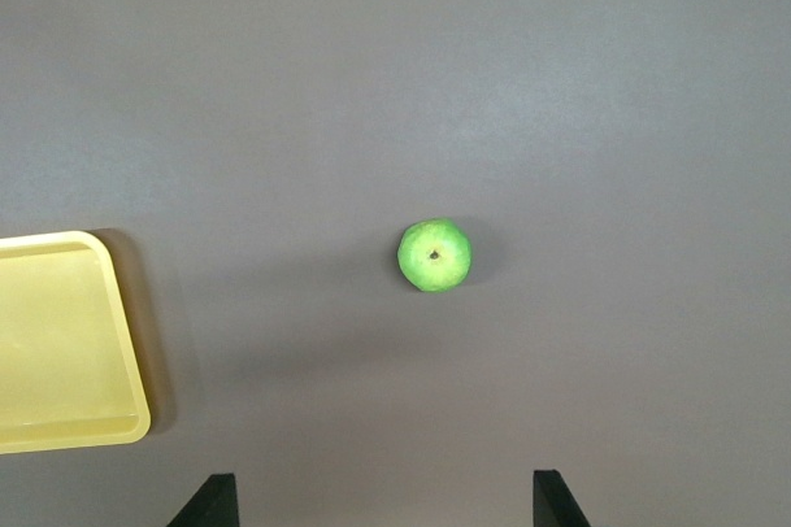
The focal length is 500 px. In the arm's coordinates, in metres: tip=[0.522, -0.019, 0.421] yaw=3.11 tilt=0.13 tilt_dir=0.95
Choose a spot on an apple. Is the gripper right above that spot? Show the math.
Apple: pixel (435, 256)
Spot straight below the gripper: (429, 278)
Offset right in the image ≈ 0.006 m
Offset up in the image ≈ 0.023 m
Image right, in the arm's axes = (cos(yaw), sin(yaw)) = (cos(3.11), sin(3.11)) = (-1.000, 0.032)
Image up, in the arm's axes = (-sin(yaw), cos(yaw)) = (-0.032, -1.000)
Move = offset right × image right + offset up × image up = 0.006 × (-1.000, 0.032) + 0.023 × (-0.032, -1.000) = (-0.007, -0.023) m
Target = tip + move = (0.522, -0.019) + (-0.007, -0.023) = (0.515, -0.042) m
Length of the move = √((-0.007)² + (-0.023)²) = 0.024 m
Lined up (within 0.02 m)? 0.024 ≥ 0.02, so no
